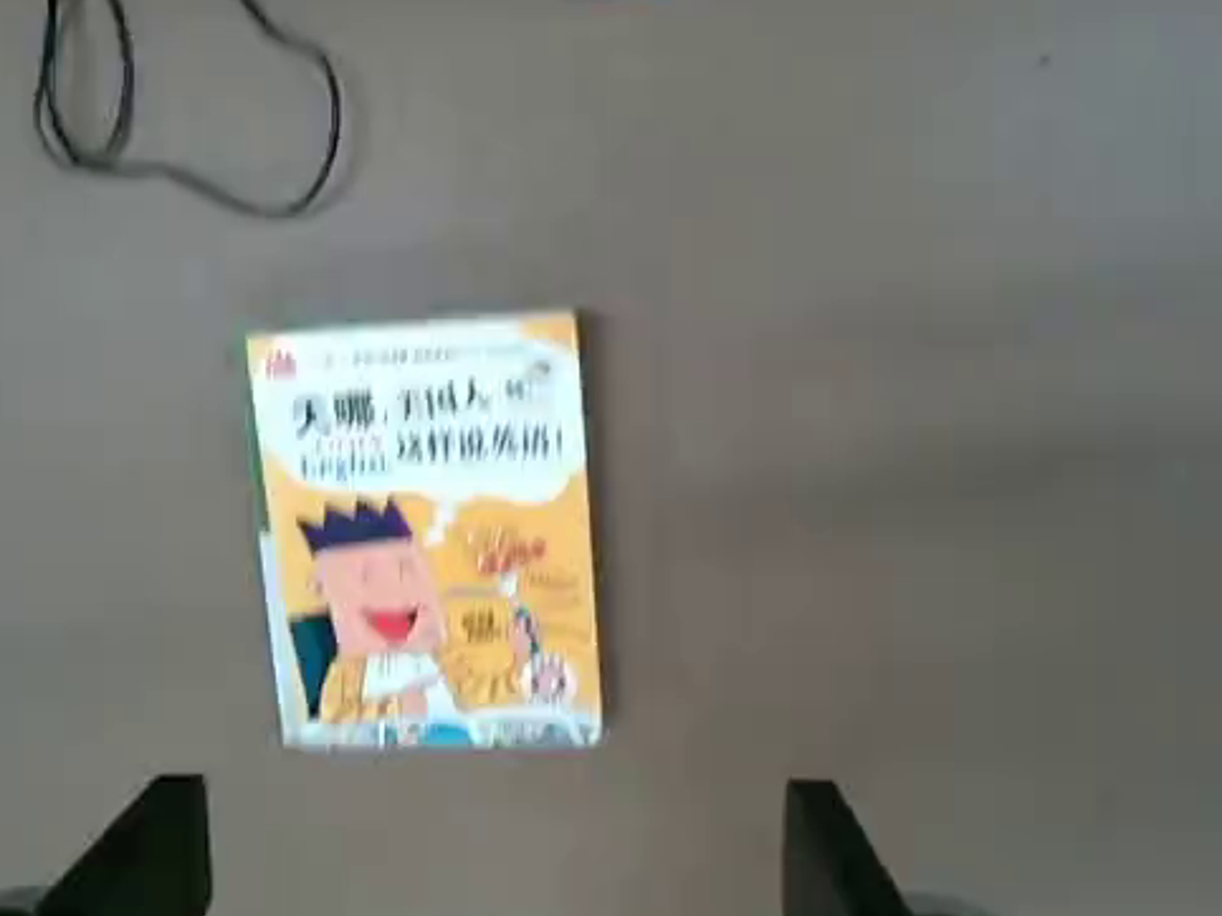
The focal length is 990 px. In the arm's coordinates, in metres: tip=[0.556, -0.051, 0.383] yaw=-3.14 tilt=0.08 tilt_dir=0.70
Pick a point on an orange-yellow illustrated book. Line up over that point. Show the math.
Orange-yellow illustrated book: at (426, 530)
Where the gripper would land: (592, 442)
Gap right in the picture ≈ -0.088 m
Gap up in the picture ≈ -0.044 m
Picture right, in the arm's axes = (cos(yaw), sin(yaw)) = (cos(-3.14), sin(-3.14)) = (-1.000, -0.002)
Picture up, in the arm's axes = (-sin(yaw), cos(yaw)) = (0.002, -1.000)
Move = gap right · picture right + gap up · picture up = -0.088 · (-1.000, -0.002) + (-0.044) · (0.002, -1.000) = (0.088, 0.044) m
New position = tip + move = (0.556, -0.051) + (0.088, 0.044) = (0.644, -0.007) m
Length of the move = √(0.088² + 0.044²) = 0.098 m
Lined up before moving (within 0.02 m)? 0.098 ≥ 0.02, so no
